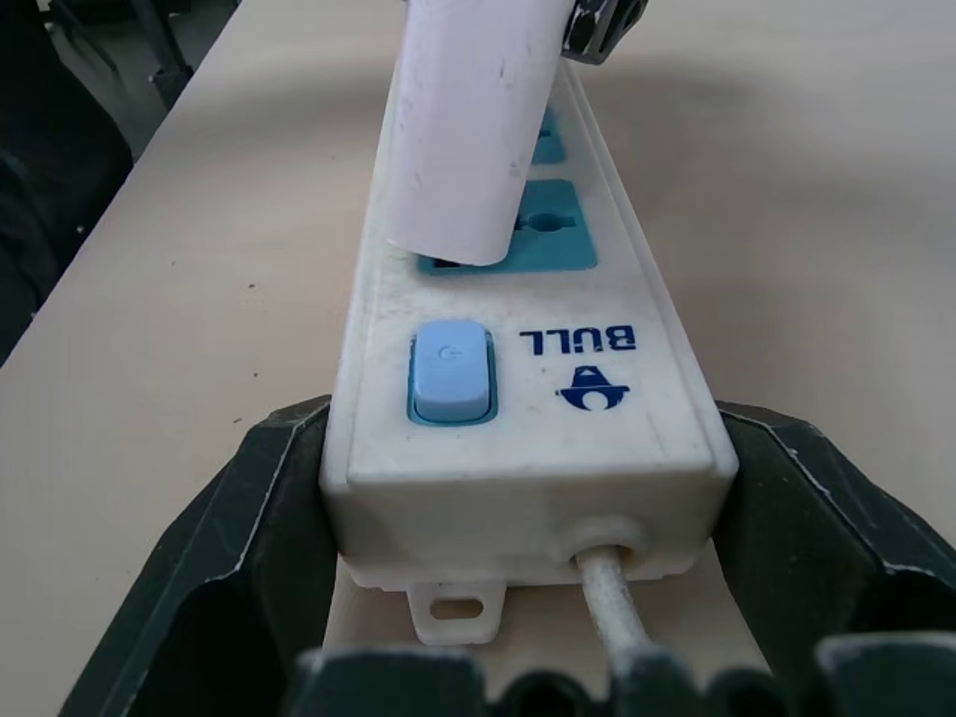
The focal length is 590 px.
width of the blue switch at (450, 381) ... 1.1 cm
